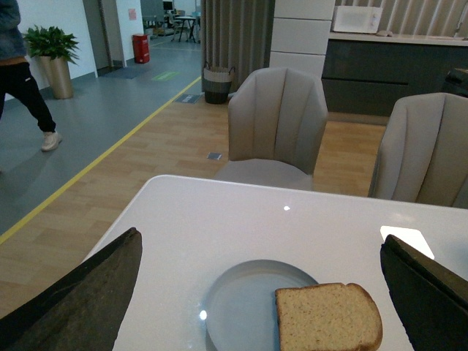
Horizontally in the image, the bread located at <328, 316> is, relative to the plate located at <245, 300>, to the right.
The vertical direction in the image that takes the gripper toward the plate located at <245, 300> is down.
